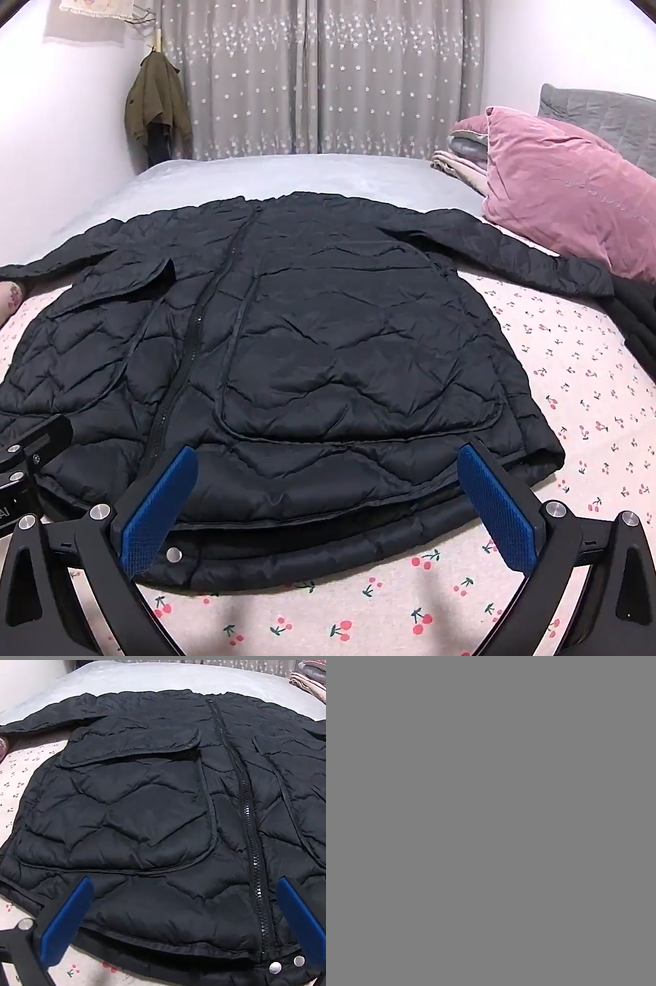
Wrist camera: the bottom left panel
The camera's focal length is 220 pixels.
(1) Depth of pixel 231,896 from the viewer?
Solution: About 16.1 centimetres from the camera.
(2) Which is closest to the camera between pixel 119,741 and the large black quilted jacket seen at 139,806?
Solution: Looks like the large black quilted jacket seen at 139,806.
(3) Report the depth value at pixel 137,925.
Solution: I'd estimate 14.4 centimetres.
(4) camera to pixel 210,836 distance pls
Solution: Somewhere near 19.2 centimetres.
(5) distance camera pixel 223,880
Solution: Its depth is about 16.9 centimetres.
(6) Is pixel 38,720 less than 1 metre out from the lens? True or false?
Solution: true
